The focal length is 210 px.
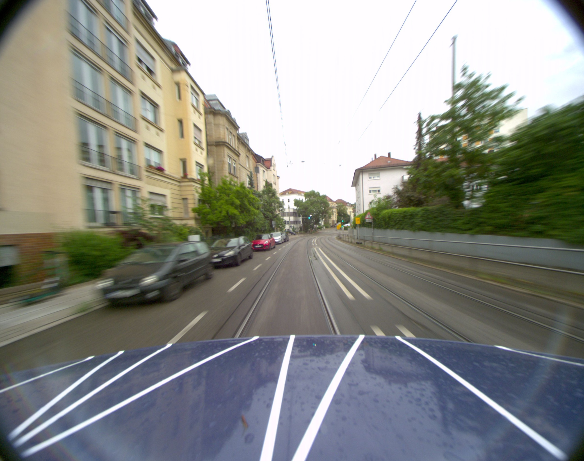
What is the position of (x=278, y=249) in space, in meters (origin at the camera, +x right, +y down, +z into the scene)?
(-1.40, 1.58, 19.33)

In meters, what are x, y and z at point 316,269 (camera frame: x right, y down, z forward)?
(0.99, 1.55, 8.60)

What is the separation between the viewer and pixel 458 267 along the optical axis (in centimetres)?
755

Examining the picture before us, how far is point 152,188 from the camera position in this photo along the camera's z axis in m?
14.9

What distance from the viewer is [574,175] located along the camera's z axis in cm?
585

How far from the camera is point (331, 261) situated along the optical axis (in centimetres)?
1069

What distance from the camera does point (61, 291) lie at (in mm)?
5778

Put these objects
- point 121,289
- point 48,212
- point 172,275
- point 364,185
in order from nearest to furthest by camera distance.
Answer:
point 121,289 → point 172,275 → point 48,212 → point 364,185

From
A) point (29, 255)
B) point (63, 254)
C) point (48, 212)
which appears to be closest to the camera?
point (63, 254)

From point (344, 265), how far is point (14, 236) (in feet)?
42.9

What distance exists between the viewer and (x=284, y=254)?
14.7m

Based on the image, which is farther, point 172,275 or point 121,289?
point 172,275

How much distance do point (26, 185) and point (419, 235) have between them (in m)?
19.7

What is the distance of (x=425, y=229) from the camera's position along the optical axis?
12.7 metres

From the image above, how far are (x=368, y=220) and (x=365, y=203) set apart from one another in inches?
787

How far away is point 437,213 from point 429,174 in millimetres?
2678

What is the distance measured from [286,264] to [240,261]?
2.30 m

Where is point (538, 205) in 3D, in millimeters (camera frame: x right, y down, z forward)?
(8008, -890, 6684)

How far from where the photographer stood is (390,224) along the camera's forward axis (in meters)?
17.8

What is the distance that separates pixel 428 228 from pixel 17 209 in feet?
63.4

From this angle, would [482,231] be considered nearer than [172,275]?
No

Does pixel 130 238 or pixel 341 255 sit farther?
pixel 341 255

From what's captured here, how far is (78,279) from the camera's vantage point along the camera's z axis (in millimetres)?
7554
